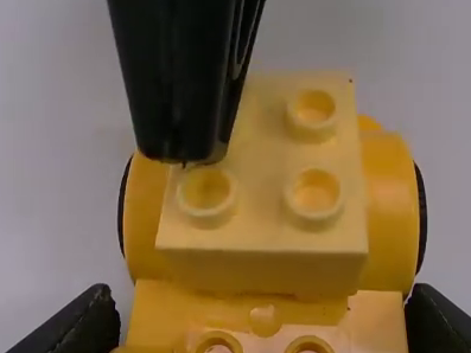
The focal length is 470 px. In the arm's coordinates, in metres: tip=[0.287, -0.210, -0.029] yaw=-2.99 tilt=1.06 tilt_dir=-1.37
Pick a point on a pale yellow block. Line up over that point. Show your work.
Pale yellow block: pixel (261, 252)
Going straight down, the gripper lands at: (255, 312)
Error right in the picture ~ 0.003 m
Error up in the picture ~ 0.003 m
Picture right, in the arm's axes = (cos(yaw), sin(yaw)) = (cos(-2.99), sin(-2.99)) = (-0.989, -0.151)
Picture up, in the arm's axes = (-sin(yaw), cos(yaw)) = (0.151, -0.989)
Move = error right * picture right + error up * picture up = 0.003 * (-0.989, -0.151) + 0.003 * (0.151, -0.989) = (-0.003, -0.003) m
New position = tip + move = (0.287, -0.210) + (-0.003, -0.003) = (0.284, -0.213) m
Length of the move = sqrt((-0.003)**2 + (-0.003)**2) = 0.004 m
Lined up before the move (within 0.02 m)? 0.004 < 0.02, so yes
